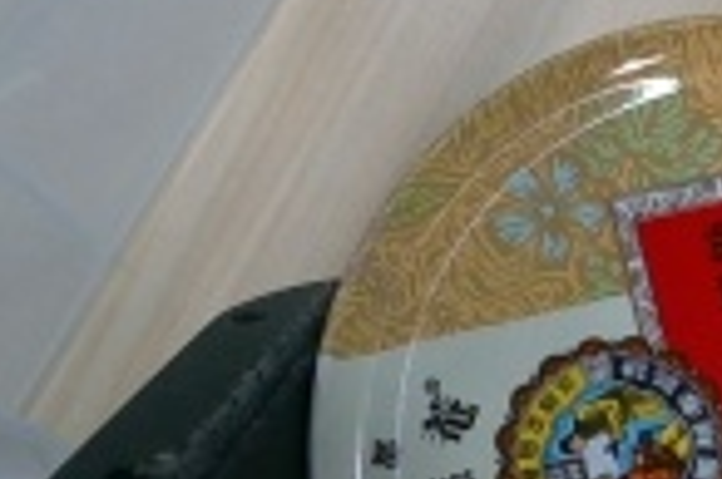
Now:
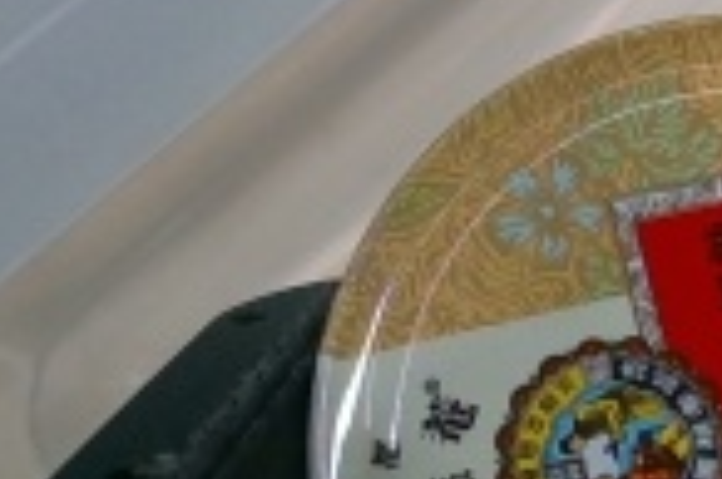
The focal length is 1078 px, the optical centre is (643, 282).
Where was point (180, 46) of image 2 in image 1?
out of view
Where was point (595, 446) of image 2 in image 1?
moved
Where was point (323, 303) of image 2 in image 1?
on the gripper
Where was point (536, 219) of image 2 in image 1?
moved
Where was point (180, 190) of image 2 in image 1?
out of view
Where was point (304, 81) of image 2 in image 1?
out of view
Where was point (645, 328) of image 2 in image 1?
moved
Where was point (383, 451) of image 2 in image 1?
moved
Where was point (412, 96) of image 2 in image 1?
out of view
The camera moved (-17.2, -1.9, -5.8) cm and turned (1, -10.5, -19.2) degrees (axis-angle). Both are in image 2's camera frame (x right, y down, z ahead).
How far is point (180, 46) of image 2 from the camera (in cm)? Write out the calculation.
Same point in image 1: out of view, so can't triangulate
Depth ≈ 27.1 cm
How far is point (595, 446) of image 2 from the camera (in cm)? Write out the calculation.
Same point in image 1: it moved, so can't triangulate
Depth ≈ 7.9 cm
